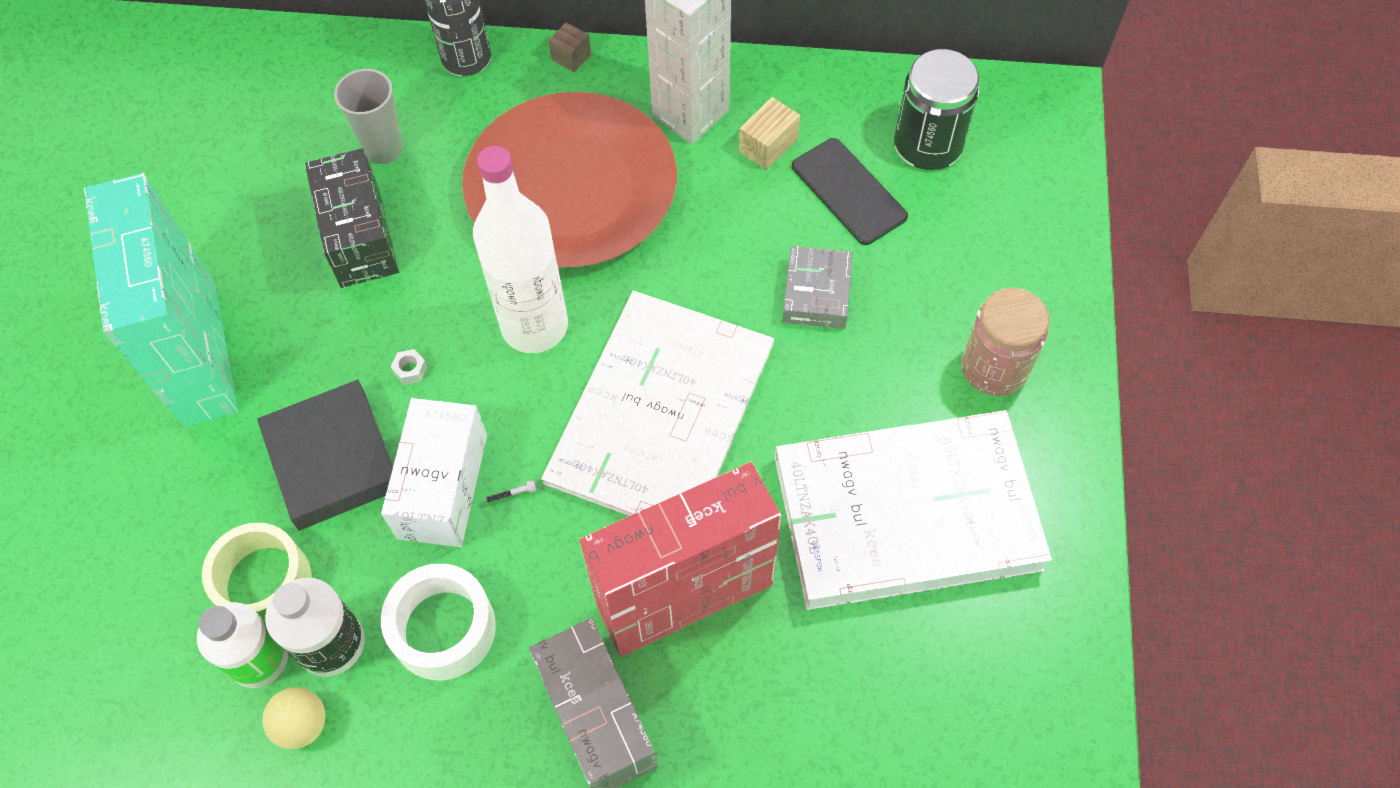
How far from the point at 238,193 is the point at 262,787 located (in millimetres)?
697

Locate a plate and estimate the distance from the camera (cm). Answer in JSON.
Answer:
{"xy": [582, 171], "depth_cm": 155.0}

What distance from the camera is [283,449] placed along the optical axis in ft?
4.459

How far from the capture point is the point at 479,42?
1580 mm

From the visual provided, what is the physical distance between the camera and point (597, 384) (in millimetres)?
1412

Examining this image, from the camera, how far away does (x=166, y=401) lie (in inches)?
53.28

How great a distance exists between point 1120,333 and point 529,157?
4.347ft

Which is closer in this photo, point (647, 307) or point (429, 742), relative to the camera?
point (429, 742)

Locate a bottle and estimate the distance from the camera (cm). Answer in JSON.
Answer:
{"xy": [240, 645], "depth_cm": 119.9}

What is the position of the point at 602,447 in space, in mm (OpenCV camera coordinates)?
(-103, 56, 1378)

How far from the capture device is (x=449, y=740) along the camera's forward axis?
125.4 cm

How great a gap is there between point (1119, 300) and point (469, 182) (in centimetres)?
141.6

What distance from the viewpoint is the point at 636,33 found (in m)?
1.684

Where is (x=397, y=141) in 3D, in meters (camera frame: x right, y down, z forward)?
(-0.358, -0.299, 1.543)

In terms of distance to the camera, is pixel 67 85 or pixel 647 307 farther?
pixel 67 85

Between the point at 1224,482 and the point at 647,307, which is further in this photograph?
the point at 1224,482

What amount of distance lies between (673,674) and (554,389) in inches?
13.44

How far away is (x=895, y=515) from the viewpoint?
51.90 inches

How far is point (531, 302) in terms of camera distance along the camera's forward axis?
4.430 feet
